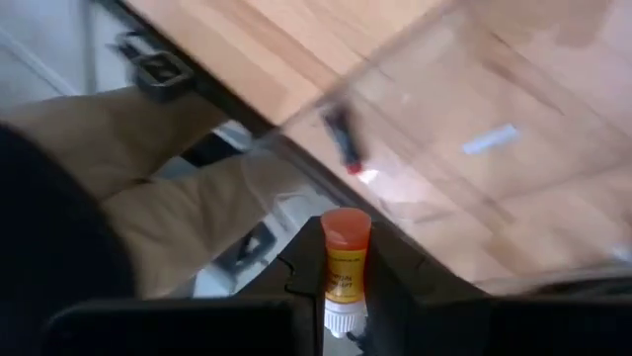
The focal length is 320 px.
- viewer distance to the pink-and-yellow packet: no pink-and-yellow packet in view
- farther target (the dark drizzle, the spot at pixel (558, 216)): not found
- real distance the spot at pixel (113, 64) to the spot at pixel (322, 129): 170.4 centimetres
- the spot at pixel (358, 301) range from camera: 9.4 centimetres
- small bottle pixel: (343, 269)
